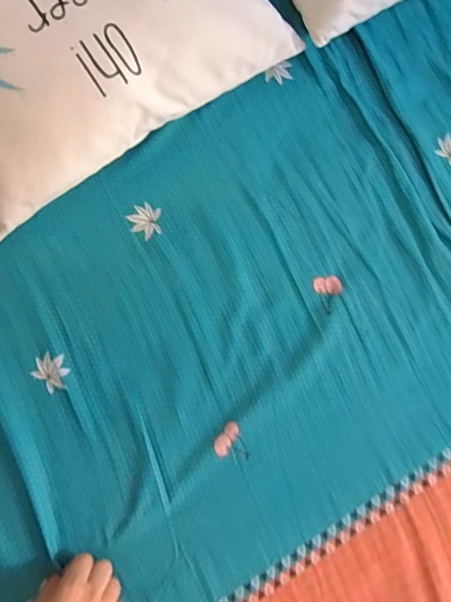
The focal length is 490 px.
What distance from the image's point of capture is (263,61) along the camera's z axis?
52.1 cm

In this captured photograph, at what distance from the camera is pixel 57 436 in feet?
1.792

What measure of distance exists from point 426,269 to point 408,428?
172 millimetres

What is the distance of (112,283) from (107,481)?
202 mm

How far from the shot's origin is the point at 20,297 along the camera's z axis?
21.19 inches

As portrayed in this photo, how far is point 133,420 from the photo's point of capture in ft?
1.797

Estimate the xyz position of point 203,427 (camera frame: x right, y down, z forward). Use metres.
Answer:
(-0.027, 0.123, 0.550)

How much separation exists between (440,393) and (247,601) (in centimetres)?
28.5

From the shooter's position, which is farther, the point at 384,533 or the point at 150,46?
the point at 384,533

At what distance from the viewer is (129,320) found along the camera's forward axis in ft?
1.809

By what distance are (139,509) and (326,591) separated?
0.200 m

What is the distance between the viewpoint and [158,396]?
0.549 m

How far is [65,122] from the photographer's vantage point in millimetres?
464

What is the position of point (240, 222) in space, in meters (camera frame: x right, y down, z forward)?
(0.015, -0.099, 0.564)

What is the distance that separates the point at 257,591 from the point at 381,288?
329mm

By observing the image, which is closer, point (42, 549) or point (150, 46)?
point (150, 46)

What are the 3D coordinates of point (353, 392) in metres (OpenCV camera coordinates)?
(0.134, 0.088, 0.564)

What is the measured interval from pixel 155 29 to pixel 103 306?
1.006 ft

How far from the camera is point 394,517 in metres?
0.562

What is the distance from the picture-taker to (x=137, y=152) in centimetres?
54.7
